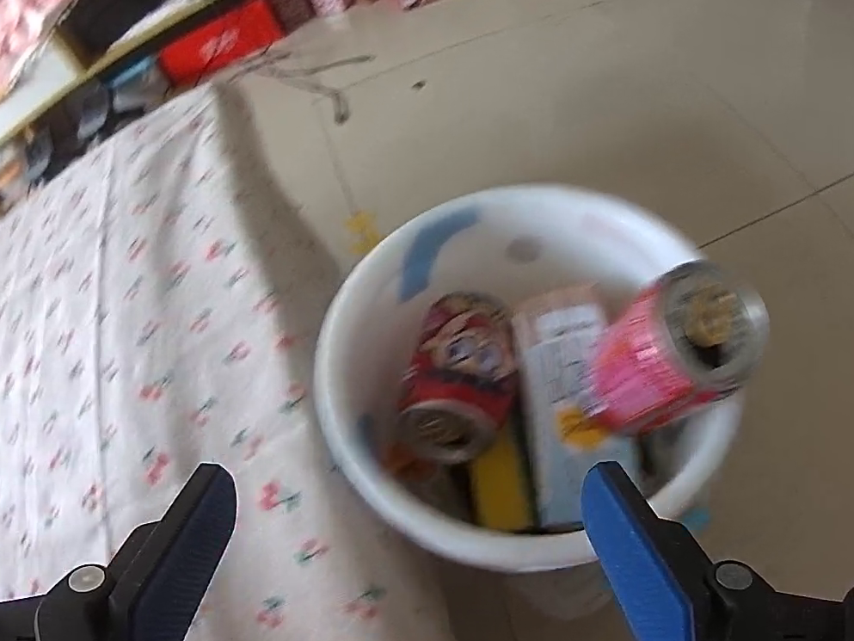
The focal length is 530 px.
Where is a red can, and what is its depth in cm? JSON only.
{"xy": [459, 375], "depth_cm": 24.9}
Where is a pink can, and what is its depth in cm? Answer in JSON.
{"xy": [674, 349], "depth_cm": 16.4}
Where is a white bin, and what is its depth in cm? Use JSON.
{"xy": [519, 379], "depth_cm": 26.4}
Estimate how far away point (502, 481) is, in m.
0.25
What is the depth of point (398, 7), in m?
1.02
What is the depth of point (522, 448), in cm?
25.7
